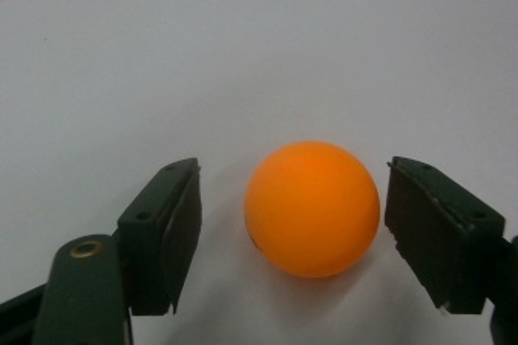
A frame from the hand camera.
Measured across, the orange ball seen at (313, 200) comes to 1.4 inches.
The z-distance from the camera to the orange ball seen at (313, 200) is 3.4 inches.
